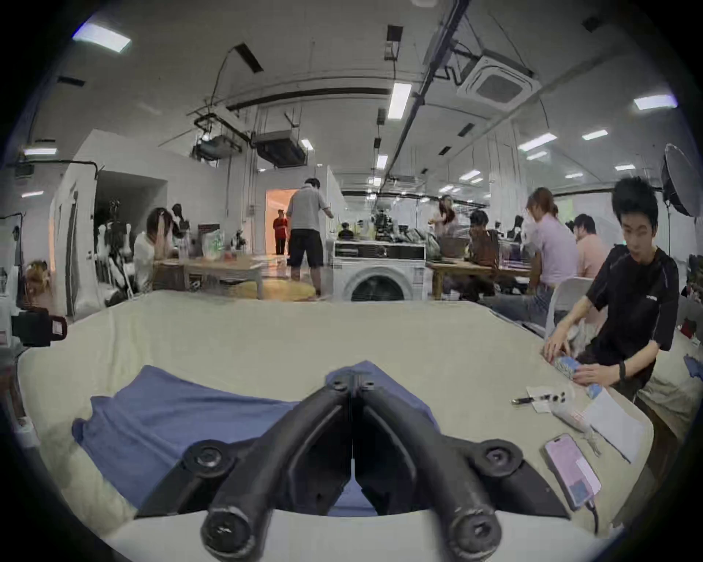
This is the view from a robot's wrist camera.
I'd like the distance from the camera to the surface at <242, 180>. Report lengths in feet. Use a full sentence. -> The camera's distance to the surface at <242, 180> comes out to 16.8 ft.
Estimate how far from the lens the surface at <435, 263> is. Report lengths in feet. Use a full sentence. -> The range from the camera to the surface at <435, 263> is 4.2 ft.
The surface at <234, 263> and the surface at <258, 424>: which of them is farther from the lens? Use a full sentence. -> Of the two, the surface at <234, 263> and the surface at <258, 424>, the farther is the surface at <234, 263>.
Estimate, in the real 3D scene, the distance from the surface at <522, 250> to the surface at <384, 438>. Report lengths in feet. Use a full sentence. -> Taking depth into account, the surface at <522, 250> and the surface at <384, 438> are 7.0 ft apart.
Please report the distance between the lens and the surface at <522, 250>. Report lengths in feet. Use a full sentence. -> The surface at <522, 250> has a depth from the camera of 4.8 ft.
